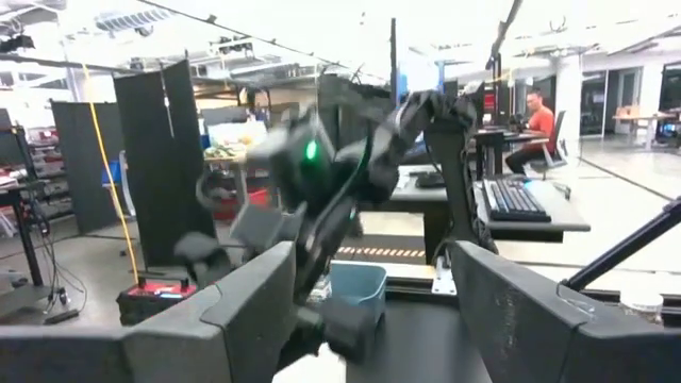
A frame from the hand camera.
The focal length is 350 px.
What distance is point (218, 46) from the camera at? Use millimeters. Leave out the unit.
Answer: 4884
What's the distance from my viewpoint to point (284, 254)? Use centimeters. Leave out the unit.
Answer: 9.2
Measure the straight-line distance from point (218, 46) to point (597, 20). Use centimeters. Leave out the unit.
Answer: 501.4
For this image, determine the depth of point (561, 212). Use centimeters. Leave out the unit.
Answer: 98.8
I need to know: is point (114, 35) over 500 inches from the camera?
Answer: No.
